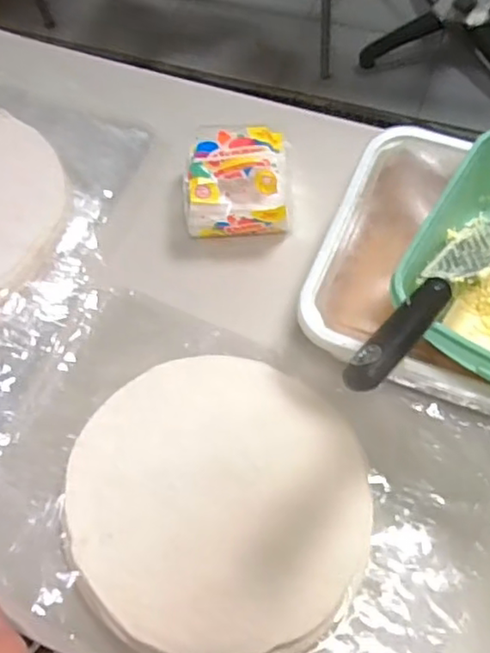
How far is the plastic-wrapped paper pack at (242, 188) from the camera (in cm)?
65.6
